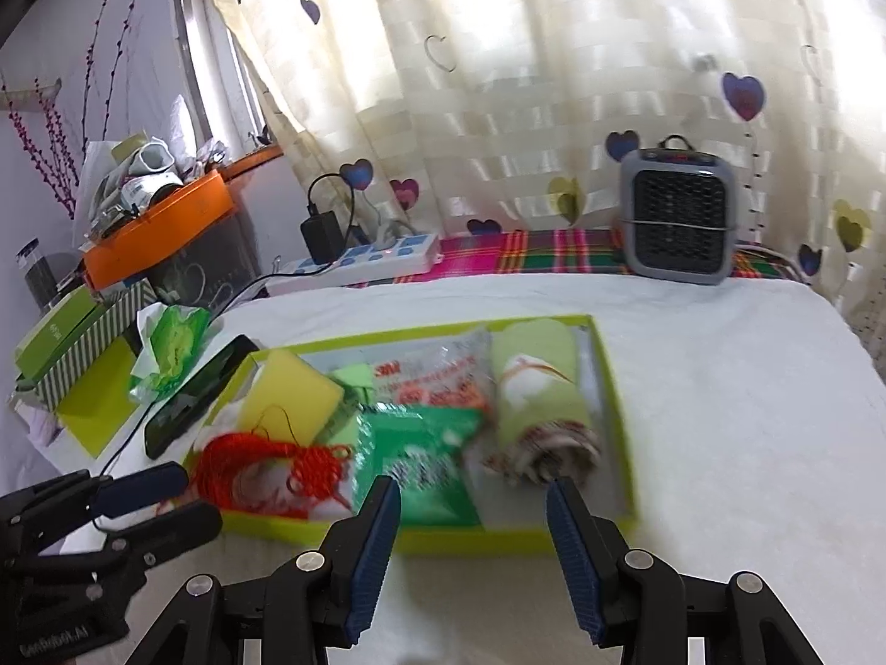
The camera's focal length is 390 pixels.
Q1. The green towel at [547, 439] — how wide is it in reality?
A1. ~4.3 cm.

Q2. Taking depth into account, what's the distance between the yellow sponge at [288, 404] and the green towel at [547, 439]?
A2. ~15.2 cm.

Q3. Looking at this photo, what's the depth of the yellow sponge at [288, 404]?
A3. ~21.6 cm.

